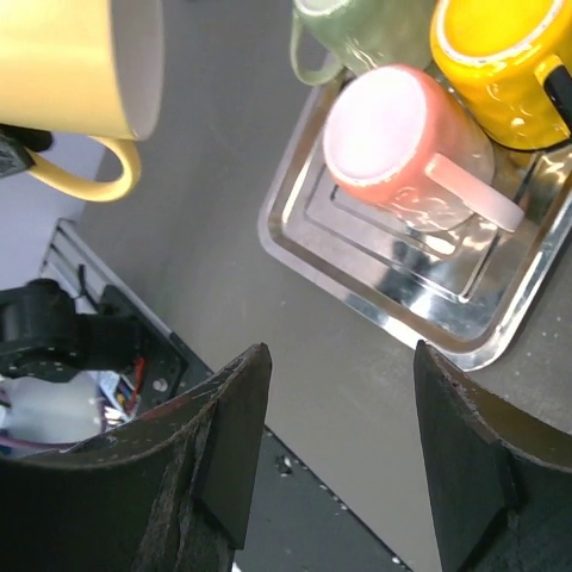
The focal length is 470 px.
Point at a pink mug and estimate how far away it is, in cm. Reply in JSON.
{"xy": [405, 151], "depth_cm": 25.7}
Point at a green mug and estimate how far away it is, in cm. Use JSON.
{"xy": [368, 35], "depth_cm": 31.6}
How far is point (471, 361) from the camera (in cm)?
30.2
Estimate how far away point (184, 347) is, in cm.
49.7
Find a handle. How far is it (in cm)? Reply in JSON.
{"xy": [479, 197], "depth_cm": 26.3}
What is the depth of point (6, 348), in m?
0.407
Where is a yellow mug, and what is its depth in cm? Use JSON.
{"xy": [529, 64], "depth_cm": 22.9}
